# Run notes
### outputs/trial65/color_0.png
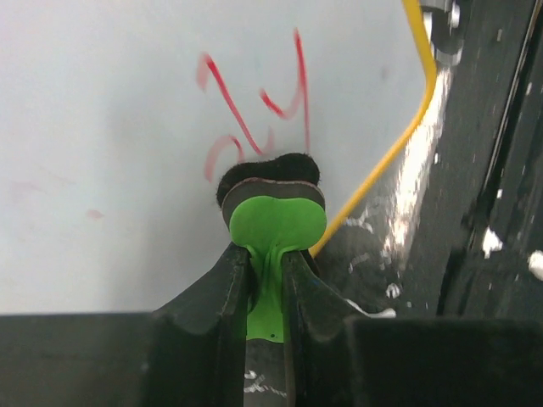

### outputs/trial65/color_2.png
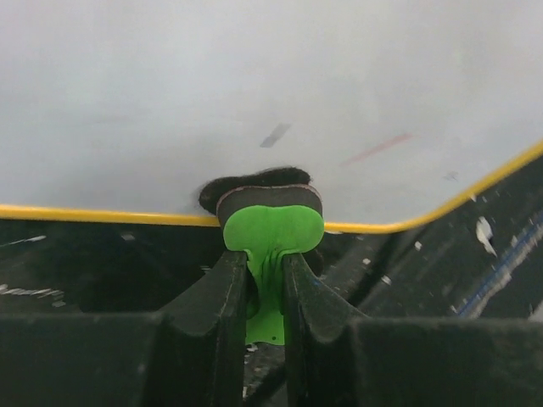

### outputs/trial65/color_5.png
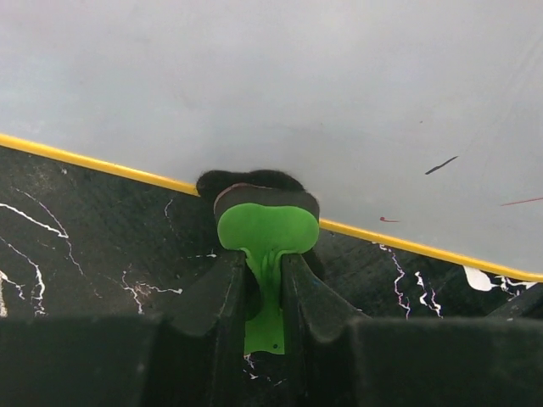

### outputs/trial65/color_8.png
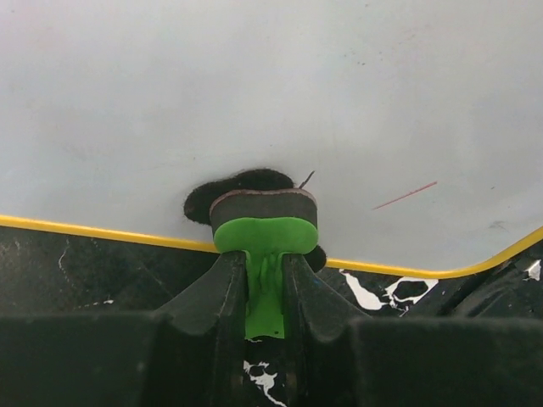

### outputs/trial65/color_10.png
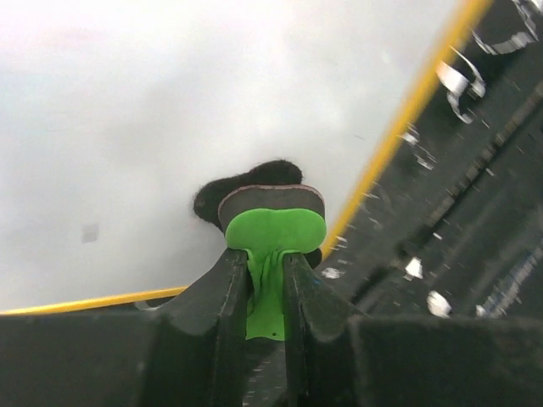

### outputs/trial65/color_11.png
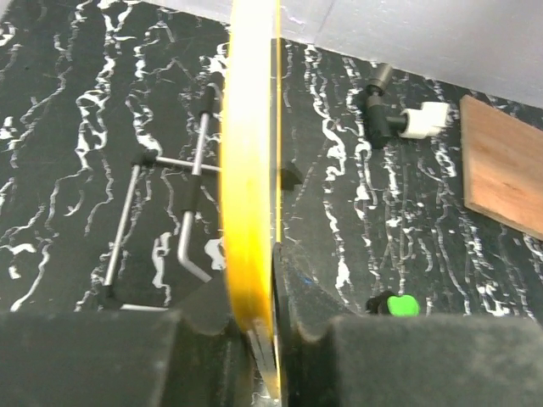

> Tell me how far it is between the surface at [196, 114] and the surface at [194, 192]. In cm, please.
11.0 centimeters
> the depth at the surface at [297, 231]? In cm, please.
37.9 centimeters
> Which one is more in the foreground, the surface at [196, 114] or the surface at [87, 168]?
the surface at [87, 168]
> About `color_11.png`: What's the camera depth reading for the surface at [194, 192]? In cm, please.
35.7 centimeters
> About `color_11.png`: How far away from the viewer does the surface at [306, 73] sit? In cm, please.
51.3 centimeters
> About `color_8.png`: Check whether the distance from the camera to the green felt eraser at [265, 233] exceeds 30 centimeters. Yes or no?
no
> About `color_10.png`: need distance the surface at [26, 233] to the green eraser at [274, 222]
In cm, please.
12.4 centimeters
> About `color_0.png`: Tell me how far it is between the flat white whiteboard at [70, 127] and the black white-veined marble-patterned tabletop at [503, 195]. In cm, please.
24.4 centimeters
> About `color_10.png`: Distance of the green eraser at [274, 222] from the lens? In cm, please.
12.3 centimeters
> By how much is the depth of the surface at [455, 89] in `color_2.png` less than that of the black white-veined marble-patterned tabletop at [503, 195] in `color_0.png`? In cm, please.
8.4 centimeters
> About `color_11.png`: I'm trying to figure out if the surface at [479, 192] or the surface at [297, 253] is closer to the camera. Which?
the surface at [297, 253]
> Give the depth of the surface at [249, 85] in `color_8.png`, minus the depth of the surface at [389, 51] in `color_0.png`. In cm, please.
-7.5 centimeters
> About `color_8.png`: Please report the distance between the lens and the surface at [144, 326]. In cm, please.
3.5 centimeters
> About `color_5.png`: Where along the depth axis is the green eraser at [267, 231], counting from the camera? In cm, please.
12.4 centimeters
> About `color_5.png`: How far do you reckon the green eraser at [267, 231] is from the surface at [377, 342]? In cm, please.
9.3 centimeters
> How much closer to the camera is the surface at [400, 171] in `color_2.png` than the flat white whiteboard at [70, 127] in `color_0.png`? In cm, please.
8.1 centimeters
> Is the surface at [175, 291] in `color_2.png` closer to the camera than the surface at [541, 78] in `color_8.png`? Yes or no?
no
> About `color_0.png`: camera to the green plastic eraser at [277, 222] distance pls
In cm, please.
12.3 centimeters
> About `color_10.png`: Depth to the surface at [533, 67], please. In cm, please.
23.5 centimeters
